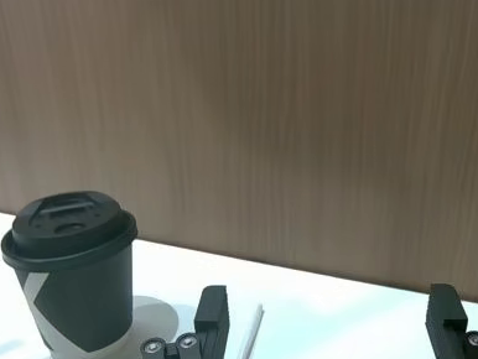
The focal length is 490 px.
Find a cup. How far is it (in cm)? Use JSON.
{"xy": [66, 246], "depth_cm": 31.2}
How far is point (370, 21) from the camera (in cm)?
37.8
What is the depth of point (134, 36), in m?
0.452
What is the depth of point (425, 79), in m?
0.380
